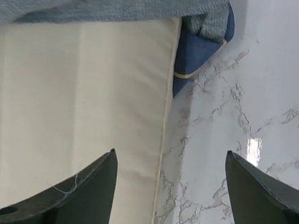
**Question:** What's the distance from the claw tips to the pillow at pixel (58, 114)? I need it in cm.
**Answer:** 13.9

